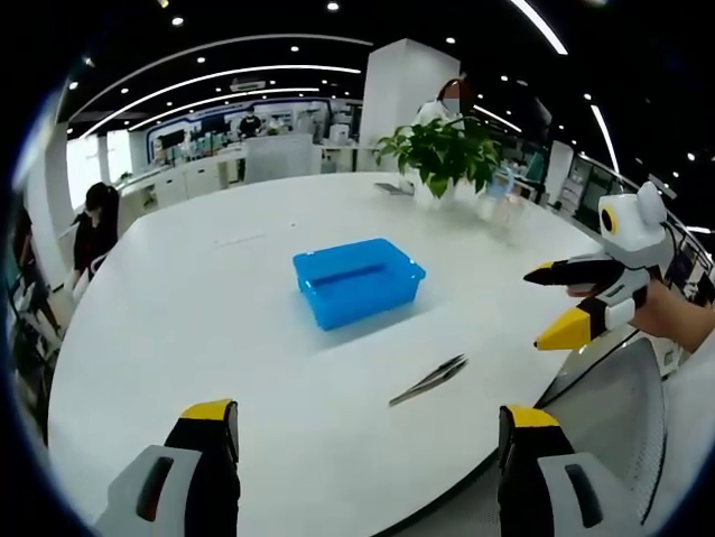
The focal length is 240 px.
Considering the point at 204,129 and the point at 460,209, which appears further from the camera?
the point at 204,129

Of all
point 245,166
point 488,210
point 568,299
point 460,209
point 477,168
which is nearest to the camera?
point 568,299

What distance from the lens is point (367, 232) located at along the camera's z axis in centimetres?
56.2

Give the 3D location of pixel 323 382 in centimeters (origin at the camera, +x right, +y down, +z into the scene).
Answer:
(-4.0, 12.8, 24.2)

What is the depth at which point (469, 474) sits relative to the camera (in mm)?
151

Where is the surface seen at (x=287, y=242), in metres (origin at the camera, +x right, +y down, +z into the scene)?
(-0.154, -0.058, 0.504)

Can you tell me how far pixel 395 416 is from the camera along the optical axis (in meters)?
0.21

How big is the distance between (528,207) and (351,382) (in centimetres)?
139.6

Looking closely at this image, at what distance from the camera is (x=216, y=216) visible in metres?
0.63

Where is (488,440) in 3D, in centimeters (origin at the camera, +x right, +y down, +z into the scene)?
(14.1, 18.4, 17.7)

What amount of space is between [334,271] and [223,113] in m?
5.74

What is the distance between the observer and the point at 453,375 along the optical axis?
0.25 m

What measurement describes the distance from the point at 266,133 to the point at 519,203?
557.6 centimetres

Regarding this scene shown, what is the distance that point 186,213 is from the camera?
0.68m

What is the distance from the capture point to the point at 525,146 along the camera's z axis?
4000 millimetres

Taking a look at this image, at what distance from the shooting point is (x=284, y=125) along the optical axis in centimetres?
462.4

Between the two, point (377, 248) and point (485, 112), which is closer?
point (377, 248)

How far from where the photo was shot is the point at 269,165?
4.604 ft

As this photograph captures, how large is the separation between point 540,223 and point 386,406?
1.13m

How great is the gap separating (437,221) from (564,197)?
5954 millimetres

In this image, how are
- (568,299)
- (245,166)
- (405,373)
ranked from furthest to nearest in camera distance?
(245,166) → (568,299) → (405,373)

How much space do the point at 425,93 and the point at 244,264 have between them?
3.23 meters

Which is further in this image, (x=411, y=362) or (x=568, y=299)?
(x=568, y=299)
